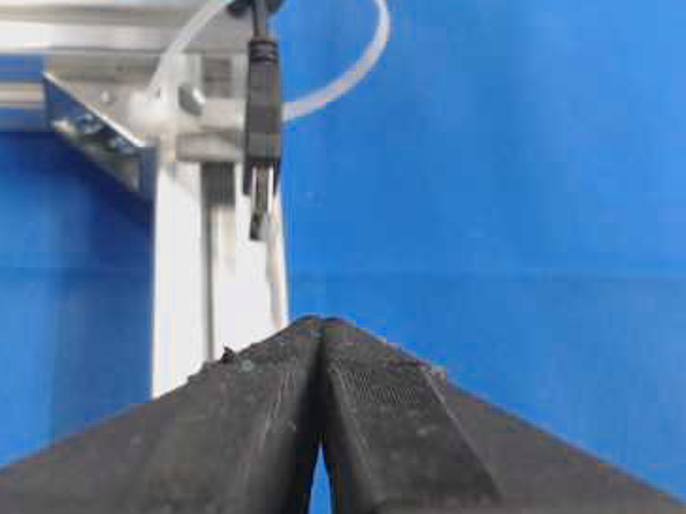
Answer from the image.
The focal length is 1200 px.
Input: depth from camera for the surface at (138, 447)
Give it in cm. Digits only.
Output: 9.2
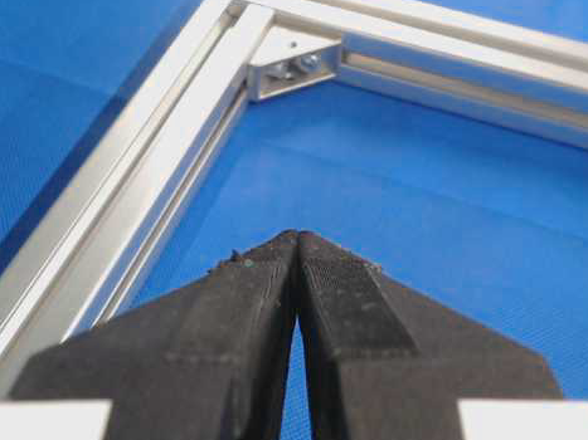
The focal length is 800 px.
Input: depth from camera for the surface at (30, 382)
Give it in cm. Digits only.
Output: 7.2
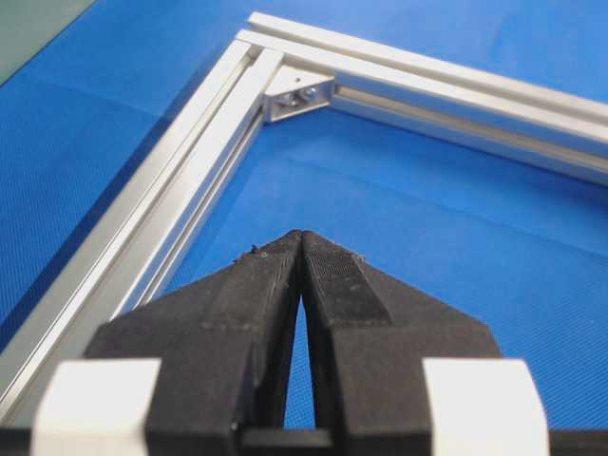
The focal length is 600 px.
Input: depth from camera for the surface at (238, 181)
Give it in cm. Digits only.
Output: 28.9
